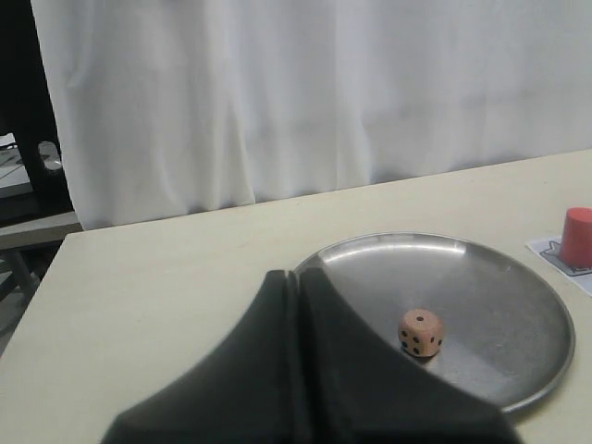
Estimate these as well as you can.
Give your best guess for how wide the die at 421,334 is.
3 centimetres
What depth would a depth sensor at the camera report for the plate at 499,306?
A. 66 centimetres
B. 42 centimetres
B. 42 centimetres
The die at 421,334 — depth?
A. 51 centimetres
B. 36 centimetres
B. 36 centimetres
